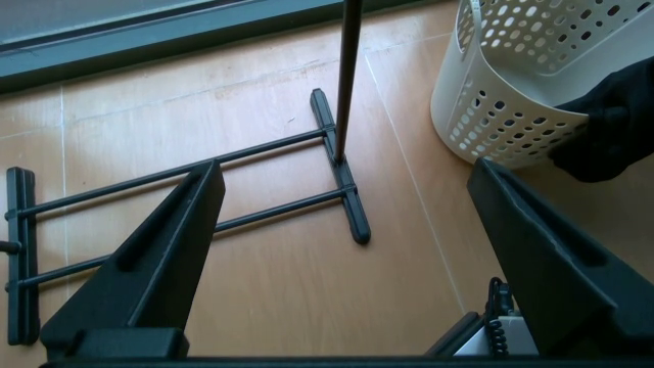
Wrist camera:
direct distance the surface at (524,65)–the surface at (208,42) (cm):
83.9
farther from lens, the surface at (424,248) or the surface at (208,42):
surface at (208,42)
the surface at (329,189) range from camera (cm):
78.8
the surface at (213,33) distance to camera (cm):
89.8
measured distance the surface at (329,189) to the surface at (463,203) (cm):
31.7
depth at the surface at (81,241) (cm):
75.3
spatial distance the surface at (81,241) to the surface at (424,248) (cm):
78.1
